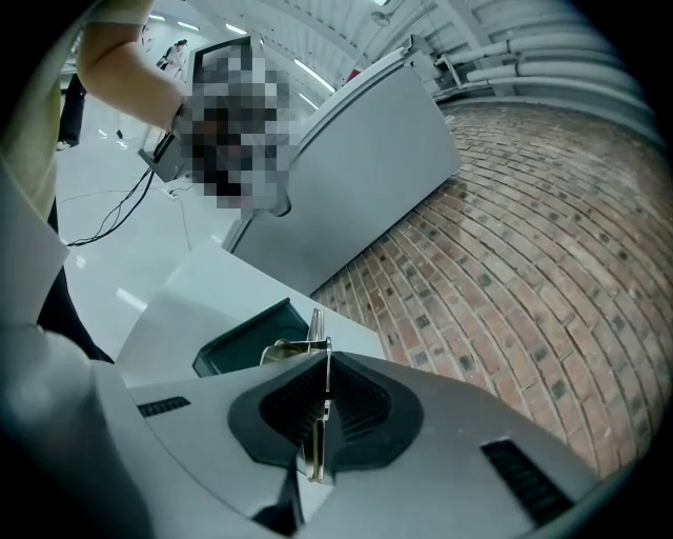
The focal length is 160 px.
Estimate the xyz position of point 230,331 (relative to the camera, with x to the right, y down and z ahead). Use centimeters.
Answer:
(-10.9, 6.2, 14.6)

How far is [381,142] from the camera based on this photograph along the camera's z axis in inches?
18.42

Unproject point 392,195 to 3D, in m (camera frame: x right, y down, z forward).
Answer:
(0.247, -0.322, 0.608)

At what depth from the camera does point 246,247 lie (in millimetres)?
674

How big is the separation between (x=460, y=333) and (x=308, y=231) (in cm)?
65.9

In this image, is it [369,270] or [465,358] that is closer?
[465,358]

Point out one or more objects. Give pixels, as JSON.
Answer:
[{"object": "metal clip", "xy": [314, 339]}]

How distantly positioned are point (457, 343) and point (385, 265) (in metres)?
0.44

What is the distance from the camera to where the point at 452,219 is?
0.55m

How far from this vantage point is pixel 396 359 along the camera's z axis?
0.47 meters

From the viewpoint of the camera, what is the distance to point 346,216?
64.8 centimetres

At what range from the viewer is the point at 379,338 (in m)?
0.56

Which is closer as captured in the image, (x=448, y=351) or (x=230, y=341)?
(x=230, y=341)

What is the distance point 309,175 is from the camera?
521 mm

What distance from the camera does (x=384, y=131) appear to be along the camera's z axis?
1.443ft

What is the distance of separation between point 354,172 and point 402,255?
39.9 cm

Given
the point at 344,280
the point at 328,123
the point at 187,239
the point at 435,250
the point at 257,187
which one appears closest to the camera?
the point at 257,187

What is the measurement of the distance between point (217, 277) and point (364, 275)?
65.0 cm
